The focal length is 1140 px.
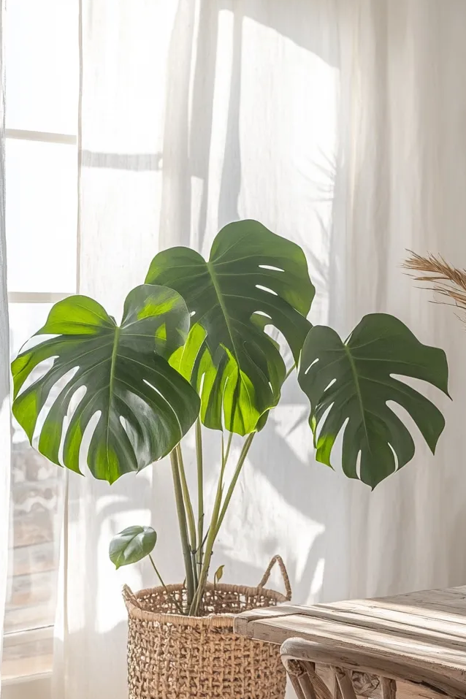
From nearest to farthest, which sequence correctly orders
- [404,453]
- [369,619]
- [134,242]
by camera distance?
[369,619], [404,453], [134,242]

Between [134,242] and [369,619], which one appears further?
[134,242]

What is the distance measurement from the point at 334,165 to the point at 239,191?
35 centimetres

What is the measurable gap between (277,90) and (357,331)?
1015 millimetres

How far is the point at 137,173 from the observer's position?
10.2 feet

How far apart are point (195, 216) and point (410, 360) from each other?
2.90 ft

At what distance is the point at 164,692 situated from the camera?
270cm

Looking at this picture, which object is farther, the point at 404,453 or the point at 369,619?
the point at 404,453

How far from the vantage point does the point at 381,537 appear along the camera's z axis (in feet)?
11.4

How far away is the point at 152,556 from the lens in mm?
3131

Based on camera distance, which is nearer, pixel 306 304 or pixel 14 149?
pixel 306 304

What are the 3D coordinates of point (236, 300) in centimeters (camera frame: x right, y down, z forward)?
(1, -11, 255)

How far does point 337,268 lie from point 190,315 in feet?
3.25

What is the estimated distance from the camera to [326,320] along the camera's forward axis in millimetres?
3429

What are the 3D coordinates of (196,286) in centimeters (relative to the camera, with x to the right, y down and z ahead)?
(-8, -14, 257)

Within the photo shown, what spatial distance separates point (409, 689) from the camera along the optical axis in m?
1.86

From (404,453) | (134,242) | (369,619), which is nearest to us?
(369,619)

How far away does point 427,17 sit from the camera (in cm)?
353

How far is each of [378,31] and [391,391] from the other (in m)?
1.45

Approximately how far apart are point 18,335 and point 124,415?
109cm

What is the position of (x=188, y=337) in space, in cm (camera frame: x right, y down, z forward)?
(-10, -3, 260)

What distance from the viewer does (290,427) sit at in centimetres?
334

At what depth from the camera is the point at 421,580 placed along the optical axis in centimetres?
349
